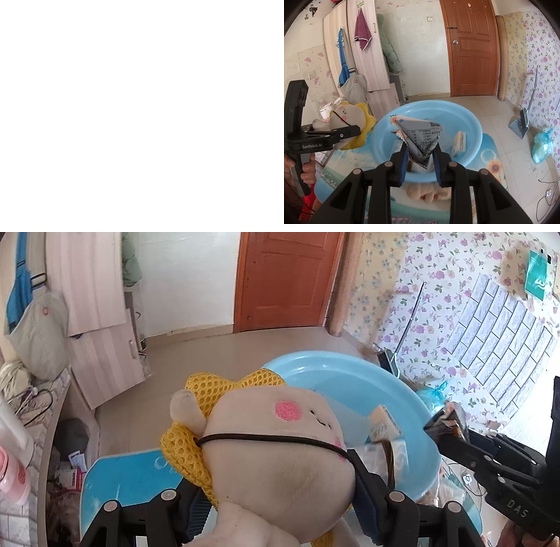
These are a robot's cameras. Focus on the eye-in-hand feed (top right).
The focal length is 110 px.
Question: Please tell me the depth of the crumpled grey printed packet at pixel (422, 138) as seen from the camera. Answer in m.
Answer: 0.102 m.

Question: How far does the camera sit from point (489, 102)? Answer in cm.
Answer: 141.1 cm.

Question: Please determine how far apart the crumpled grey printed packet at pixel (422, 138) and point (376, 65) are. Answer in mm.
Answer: 924 mm.

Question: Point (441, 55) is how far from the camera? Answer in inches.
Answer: 52.6 in.

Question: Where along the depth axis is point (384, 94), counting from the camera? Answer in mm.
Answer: 1074 mm.

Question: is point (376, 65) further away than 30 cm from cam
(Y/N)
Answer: Y.

